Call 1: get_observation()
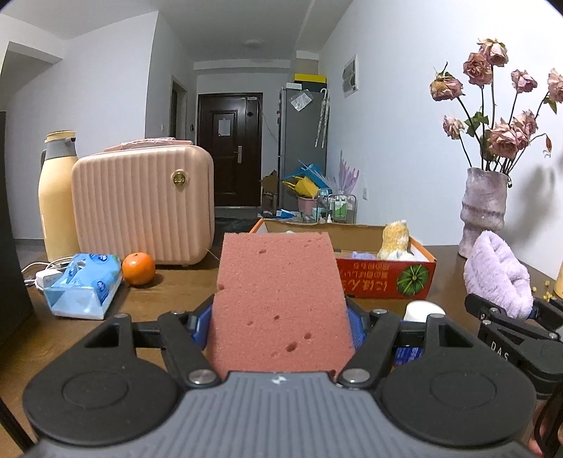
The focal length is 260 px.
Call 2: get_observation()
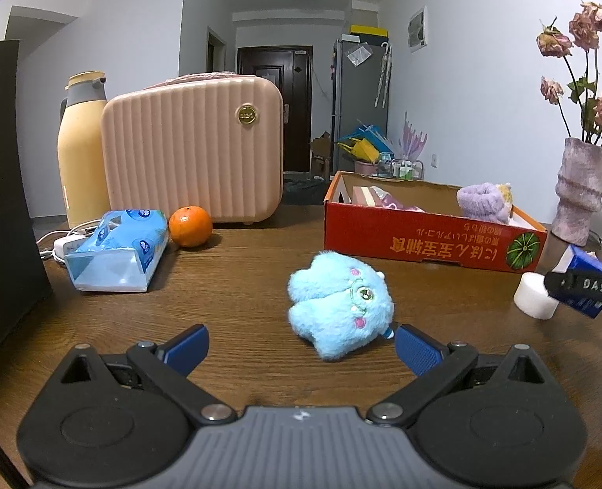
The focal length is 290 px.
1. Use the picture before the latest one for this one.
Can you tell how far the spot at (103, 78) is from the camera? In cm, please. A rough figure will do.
About 203 cm from the camera.
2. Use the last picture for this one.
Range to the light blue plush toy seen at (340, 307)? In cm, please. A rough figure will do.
About 22 cm.
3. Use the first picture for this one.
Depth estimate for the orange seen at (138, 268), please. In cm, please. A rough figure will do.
Estimated at 41 cm.
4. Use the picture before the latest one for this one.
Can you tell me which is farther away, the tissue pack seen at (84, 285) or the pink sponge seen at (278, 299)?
The tissue pack is the more distant one.
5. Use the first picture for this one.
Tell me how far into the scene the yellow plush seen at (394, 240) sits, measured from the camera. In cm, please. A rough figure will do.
It's roughly 48 cm from the lens.
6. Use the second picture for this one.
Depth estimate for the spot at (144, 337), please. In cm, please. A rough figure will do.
Close to 23 cm.
